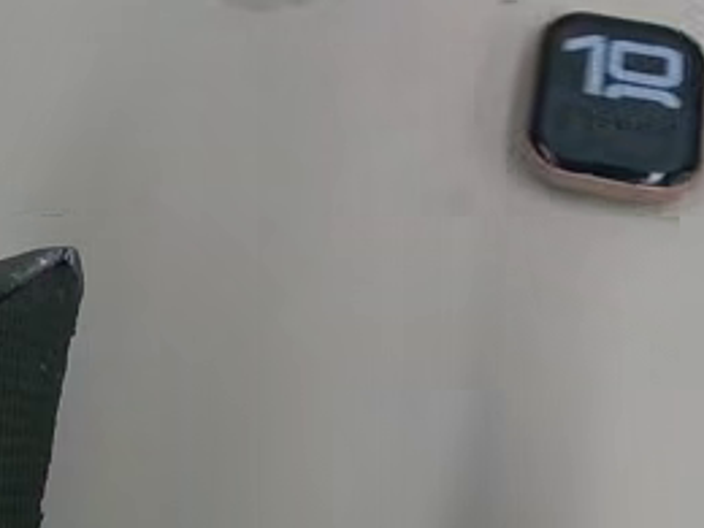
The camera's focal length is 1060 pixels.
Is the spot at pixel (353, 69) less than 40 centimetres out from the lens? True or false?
True.
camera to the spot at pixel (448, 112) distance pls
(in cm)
Approximately 21.3 centimetres.
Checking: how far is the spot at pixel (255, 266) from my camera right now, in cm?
Approximately 19.7 centimetres.
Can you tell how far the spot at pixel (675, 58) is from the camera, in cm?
Approximately 20.5 centimetres.
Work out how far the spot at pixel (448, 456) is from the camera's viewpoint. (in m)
Approximately 0.181 metres.
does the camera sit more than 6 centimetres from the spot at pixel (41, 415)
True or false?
True.
